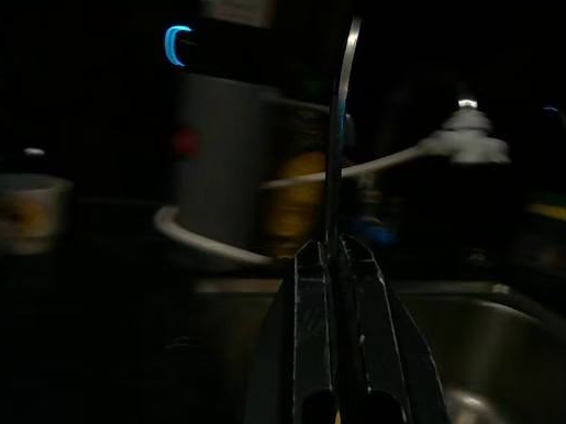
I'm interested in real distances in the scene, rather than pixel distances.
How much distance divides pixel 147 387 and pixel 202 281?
0.21m

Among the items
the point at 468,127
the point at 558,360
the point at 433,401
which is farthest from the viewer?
the point at 558,360

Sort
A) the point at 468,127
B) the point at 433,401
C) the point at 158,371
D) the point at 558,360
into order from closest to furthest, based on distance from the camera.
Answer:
the point at 433,401 < the point at 158,371 < the point at 468,127 < the point at 558,360

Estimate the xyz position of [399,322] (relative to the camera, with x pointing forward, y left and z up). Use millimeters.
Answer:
(78, -21, -19)

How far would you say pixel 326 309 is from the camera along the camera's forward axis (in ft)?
0.27

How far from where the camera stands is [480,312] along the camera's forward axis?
26.69 inches

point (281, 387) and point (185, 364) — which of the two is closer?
point (281, 387)

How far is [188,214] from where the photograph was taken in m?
0.53

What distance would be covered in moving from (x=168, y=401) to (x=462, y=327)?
1.660 ft

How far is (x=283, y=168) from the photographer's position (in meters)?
0.61

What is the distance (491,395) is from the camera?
67.0 cm

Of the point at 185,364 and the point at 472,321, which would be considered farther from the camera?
the point at 472,321

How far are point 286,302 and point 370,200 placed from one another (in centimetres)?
57.1

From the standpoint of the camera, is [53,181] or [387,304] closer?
[387,304]

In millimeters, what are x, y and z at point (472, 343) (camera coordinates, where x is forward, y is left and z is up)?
(685, -293, -203)

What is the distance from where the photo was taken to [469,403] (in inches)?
26.70

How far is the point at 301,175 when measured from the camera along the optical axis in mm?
619

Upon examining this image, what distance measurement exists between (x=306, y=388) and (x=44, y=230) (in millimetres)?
521

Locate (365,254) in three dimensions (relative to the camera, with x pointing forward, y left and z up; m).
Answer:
(0.093, -0.017, -0.009)

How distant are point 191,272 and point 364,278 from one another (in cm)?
47.4

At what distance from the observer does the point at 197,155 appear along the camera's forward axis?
0.51m

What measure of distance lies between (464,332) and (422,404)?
68.5cm

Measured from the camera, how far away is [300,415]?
64mm
